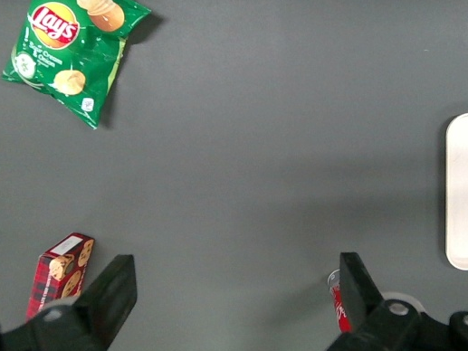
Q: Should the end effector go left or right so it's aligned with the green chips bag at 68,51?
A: My answer: left.
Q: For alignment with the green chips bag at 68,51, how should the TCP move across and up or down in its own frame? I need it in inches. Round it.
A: Move the gripper 10 inches left and 5 inches up.
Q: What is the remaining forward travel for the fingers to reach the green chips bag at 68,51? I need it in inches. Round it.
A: Roughly 14 inches ahead of the tips.
